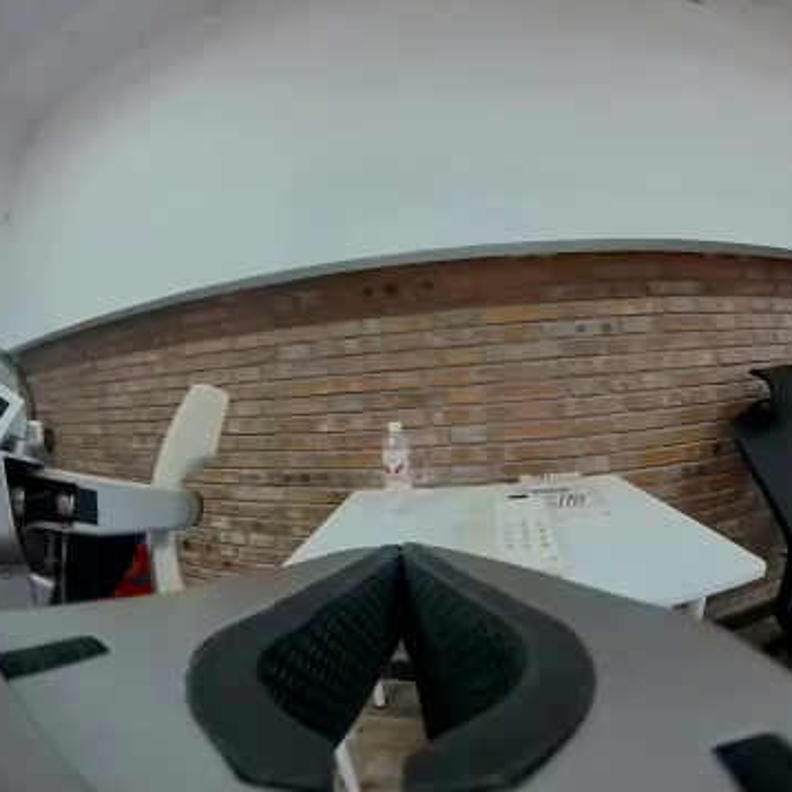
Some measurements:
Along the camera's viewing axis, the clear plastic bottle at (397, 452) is 79.1 cm out.
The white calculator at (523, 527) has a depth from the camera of 54.6 cm.
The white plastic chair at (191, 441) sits 20.7 cm from the camera.
